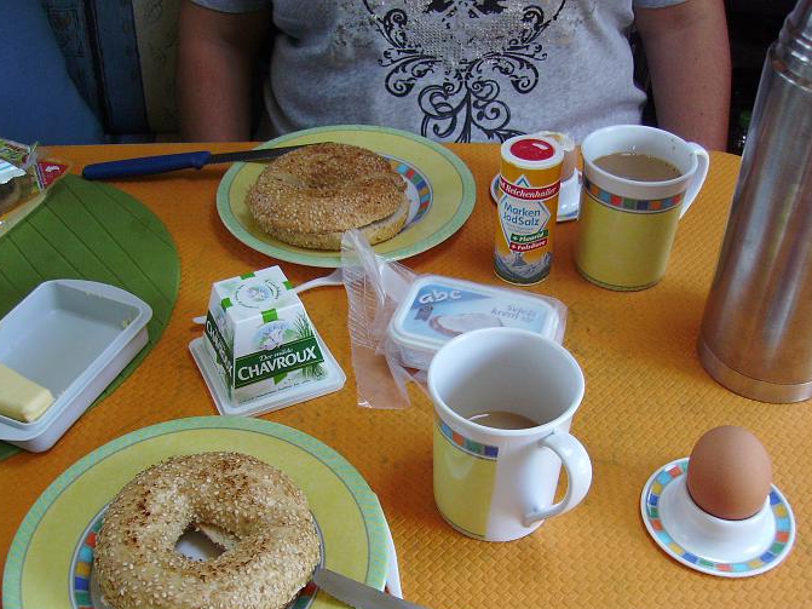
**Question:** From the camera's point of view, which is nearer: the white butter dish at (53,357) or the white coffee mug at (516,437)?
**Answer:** Looks like the white coffee mug.

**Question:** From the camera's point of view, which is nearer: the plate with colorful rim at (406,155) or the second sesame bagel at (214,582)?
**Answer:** Looks like the second sesame bagel.

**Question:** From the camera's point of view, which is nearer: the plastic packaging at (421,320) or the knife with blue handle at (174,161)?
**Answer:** Looks like the plastic packaging.

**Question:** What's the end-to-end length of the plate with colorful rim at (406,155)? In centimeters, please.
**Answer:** Roughly 18.4 centimeters at its longest.

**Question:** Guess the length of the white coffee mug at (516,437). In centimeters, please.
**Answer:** Roughly 11.2 centimeters at its longest.

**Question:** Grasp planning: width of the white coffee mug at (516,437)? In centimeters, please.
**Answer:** About 7.2 centimeters.

